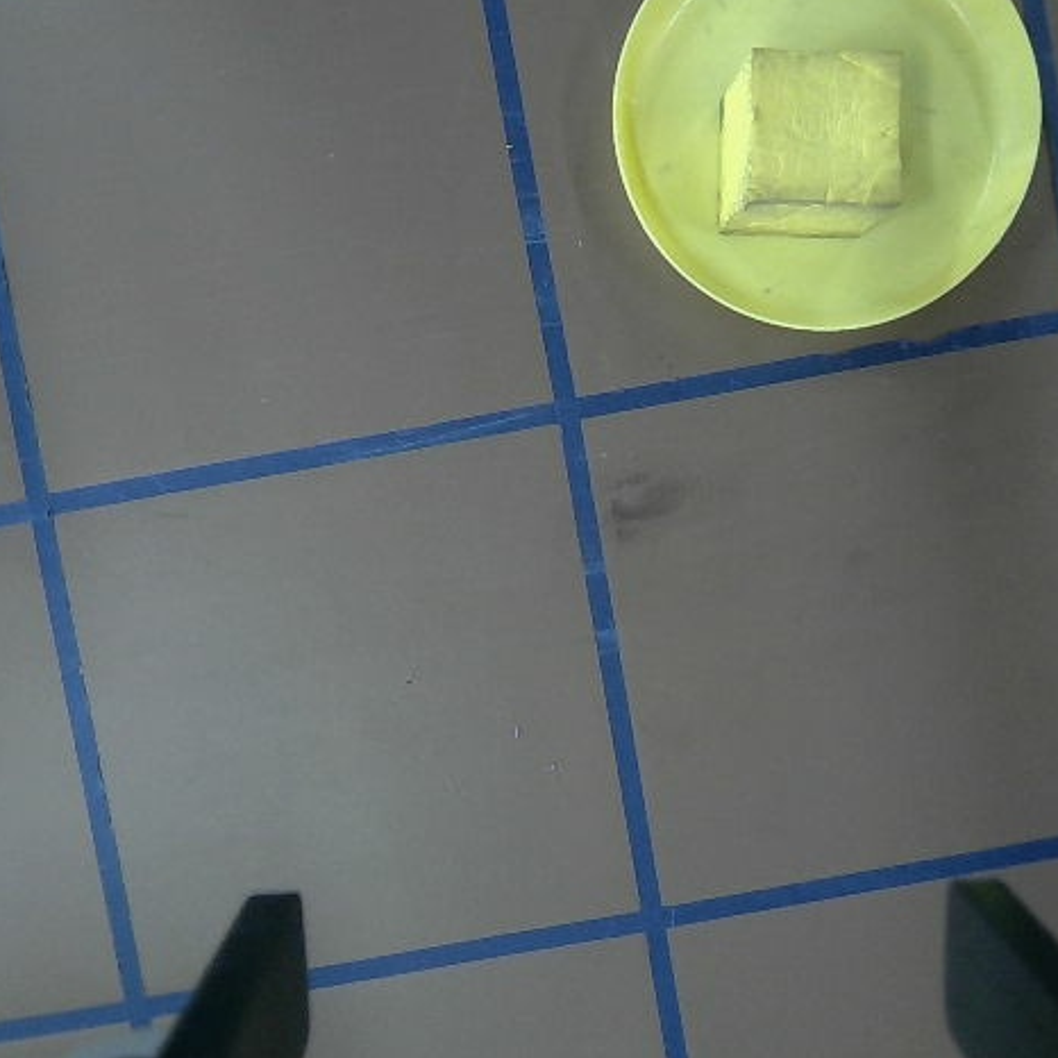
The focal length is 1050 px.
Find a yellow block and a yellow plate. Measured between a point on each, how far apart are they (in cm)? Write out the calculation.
Yellow block: at (813, 139), depth ≈ 41.4 cm
Yellow plate: at (695, 203), depth ≈ 47.0 cm
Offset across the image ≈ 3.9 cm
Depth offset = 47.0 - 41.4 = 5.6 cm
Straight-line distance = √(offset across the image² + depth offset²) = √(3.9² + 5.6²) = 6.8 cm
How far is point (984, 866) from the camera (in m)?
0.490
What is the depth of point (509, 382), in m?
0.477
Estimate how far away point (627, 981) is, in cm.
49.2
